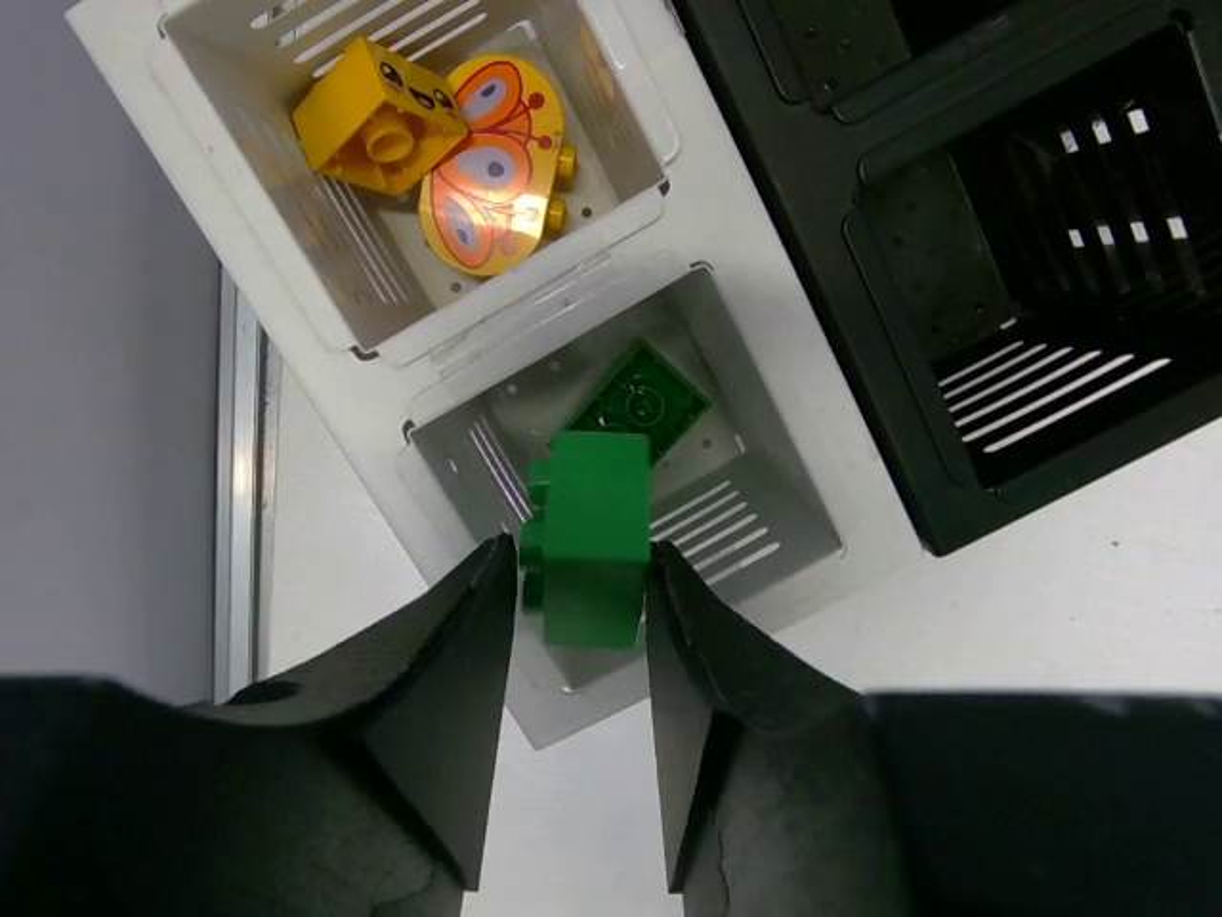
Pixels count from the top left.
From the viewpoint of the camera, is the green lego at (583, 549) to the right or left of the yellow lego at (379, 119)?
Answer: Right.
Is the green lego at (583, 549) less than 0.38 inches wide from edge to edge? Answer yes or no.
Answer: No.
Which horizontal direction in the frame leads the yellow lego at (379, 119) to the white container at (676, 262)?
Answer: Right.
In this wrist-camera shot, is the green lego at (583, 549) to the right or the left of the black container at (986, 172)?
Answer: Left.
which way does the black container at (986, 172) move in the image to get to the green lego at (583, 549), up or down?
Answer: Down.
